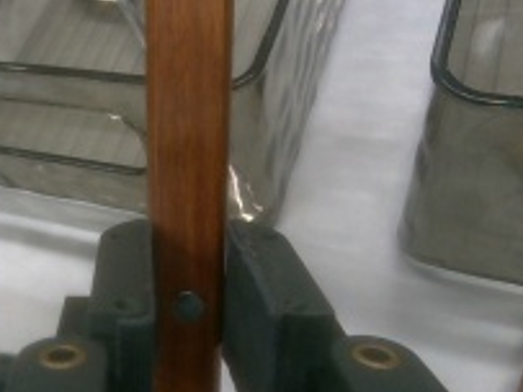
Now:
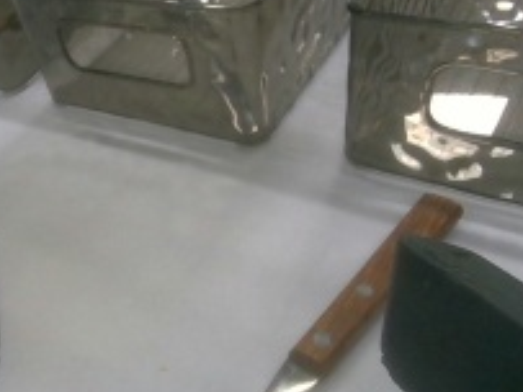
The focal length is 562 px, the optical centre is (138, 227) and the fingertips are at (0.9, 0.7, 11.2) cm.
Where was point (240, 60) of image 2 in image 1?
[231, 147]
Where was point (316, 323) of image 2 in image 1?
out of view
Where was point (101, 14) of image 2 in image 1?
out of view
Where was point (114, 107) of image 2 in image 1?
[40, 186]
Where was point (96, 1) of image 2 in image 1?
out of view
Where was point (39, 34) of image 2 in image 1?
out of view
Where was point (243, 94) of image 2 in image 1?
[238, 182]
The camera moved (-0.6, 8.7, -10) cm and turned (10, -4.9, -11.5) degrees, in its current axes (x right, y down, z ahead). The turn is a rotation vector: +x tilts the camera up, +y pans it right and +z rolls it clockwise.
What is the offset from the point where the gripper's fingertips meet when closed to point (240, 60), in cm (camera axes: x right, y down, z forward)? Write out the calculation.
Same point in image 1: (231, 147)
Lens distortion: small
With the camera's turn undone = (231, 147) rotated by (-10, 4.9, 11.5) degrees = (285, 270)
Shift in y = 270 - 60 = 210 px
Pixels from centre = 270 - 227 = 43 px
Depth = (focal length × move down - pixels from centre × move ahead) / shift = (562 × 8.7 - 43 × (-10)) / 210 = (4889.4 - (-430)) / 210 = 5319.4 / 210 = 25.3 cm
Right of the camera = (x - centre x) × depth / focal length = (240 - 138) × 25.3 / 562 = 4.6 cm
Down from the camera = (y - centre y) × depth / focal length = (60 - 227) × 25.3 / 562 = -7.5 cm
Offset = (right, down, depth) - fingertips = (4.6, -7.5, 25.3) - (0.9, 0.7, 11.2) = (3.7, -8.2, 14.1) cm
Between the fingers? no
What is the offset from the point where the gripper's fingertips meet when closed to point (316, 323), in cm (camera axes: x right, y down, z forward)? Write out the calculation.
Same point in image 1: out of view, so can't triangulate
Depth by eye ≈ 20.4 cm
Right of the camera = (x - centre x) × depth / focal length = (316 - 138) × 20.4 / 562 = 6.5 cm
Down from the camera = (y - centre y) × depth / focal length = (323 - 227) × 20.4 / 562 = 3.5 cm
Offset = (right, down, depth) - fingertips = (6.5, 3.5, 20.4) - (0.9, 0.7, 11.2) = (5.6, 2.8, 9.2) cm
Between the fingers? no
